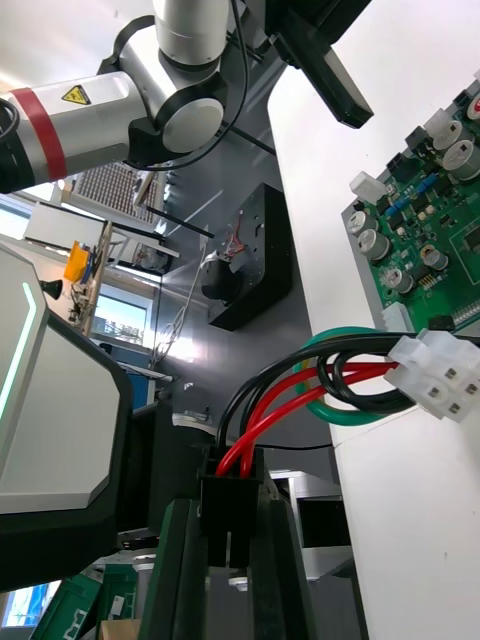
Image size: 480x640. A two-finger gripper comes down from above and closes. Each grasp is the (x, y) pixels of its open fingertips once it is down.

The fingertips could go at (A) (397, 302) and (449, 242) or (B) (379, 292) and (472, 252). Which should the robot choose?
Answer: B

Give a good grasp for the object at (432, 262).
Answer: [[401, 260], [438, 289]]

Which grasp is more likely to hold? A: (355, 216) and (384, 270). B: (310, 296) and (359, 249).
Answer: A

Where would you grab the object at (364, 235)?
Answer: [[354, 256], [392, 215]]

